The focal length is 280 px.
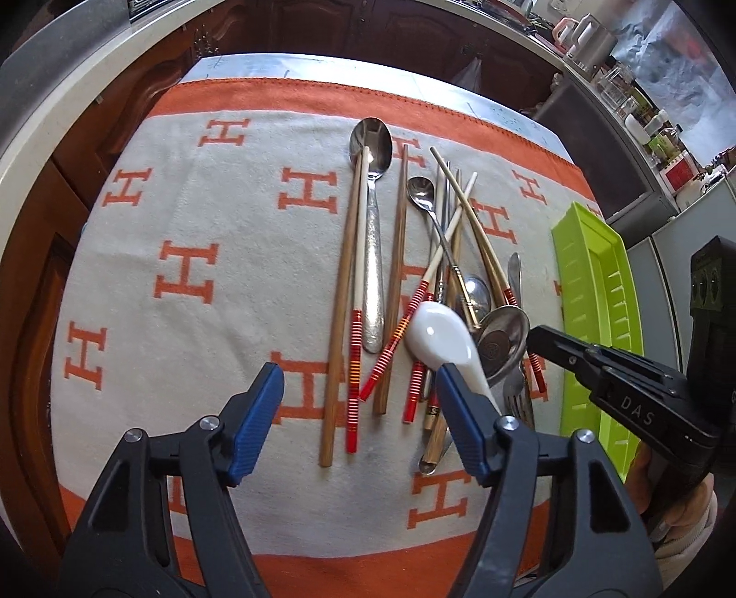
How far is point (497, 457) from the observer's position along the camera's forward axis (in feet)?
0.21

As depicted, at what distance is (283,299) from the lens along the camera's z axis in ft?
0.58

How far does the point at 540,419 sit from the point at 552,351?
0.09 metres

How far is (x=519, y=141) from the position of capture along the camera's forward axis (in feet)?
1.09

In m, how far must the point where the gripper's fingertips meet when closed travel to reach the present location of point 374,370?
0.04

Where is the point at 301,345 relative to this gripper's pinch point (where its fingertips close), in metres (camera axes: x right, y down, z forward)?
(-0.036, 0.000, 0.040)

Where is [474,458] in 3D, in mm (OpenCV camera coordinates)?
(35, 52, 70)

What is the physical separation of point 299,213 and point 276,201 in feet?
0.07

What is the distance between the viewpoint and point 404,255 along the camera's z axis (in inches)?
8.28

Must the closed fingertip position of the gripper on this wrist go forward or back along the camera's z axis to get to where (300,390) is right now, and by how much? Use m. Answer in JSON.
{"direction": "forward", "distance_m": 0.030}

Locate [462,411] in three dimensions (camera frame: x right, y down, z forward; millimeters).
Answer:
(35, 42, 86)

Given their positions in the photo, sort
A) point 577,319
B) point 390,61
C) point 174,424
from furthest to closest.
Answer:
point 390,61 → point 577,319 → point 174,424

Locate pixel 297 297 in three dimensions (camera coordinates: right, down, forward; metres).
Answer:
(-0.041, 0.006, 0.181)

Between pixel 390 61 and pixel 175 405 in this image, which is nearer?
pixel 175 405

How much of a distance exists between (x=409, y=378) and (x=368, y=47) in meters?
0.98

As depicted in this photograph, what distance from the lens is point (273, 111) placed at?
9.50 inches

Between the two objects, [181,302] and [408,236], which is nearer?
[181,302]

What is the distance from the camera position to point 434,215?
22.7 cm

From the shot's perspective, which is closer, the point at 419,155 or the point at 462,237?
the point at 462,237

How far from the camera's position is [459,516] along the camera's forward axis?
0.14 m

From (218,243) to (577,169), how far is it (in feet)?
1.82

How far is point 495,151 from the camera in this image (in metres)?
0.30

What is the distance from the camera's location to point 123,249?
161 mm

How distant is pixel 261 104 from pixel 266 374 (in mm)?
279

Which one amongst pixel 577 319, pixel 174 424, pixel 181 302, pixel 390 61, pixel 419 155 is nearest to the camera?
pixel 174 424

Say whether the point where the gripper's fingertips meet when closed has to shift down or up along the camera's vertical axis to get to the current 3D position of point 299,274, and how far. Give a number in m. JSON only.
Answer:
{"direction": "up", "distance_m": 0.044}

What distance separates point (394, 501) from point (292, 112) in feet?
1.14
